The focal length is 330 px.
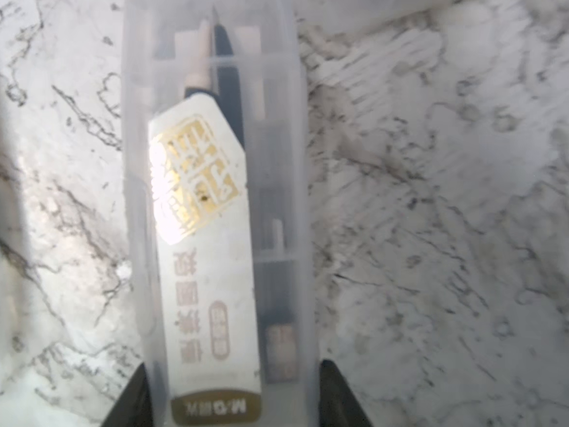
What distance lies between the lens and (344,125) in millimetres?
108

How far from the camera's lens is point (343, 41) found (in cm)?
10.6

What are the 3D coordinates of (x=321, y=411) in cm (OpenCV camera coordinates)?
(0.8, 4.4, 8.3)

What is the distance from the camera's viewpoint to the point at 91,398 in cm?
9.5

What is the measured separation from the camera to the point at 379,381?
4.69 inches

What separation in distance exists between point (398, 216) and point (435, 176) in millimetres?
18

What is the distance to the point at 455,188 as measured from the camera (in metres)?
0.12

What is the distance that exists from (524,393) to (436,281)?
5.2cm

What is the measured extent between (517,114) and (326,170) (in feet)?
0.23

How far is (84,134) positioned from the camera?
0.289 ft

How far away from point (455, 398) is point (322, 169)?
8.8cm

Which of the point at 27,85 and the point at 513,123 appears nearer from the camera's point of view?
the point at 27,85

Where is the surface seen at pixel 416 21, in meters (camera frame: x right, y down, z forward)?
(0.041, -0.058, 0.111)

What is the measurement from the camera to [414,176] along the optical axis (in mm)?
116

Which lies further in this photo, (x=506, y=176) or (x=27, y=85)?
(x=506, y=176)

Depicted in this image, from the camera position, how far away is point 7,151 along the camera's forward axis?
83 millimetres

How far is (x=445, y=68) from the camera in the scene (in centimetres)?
11.5

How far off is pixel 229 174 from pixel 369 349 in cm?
7.9

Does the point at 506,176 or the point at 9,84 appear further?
the point at 506,176

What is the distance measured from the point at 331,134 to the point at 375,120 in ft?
0.05

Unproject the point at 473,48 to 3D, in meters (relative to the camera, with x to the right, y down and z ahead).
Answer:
(0.061, -0.051, 0.117)
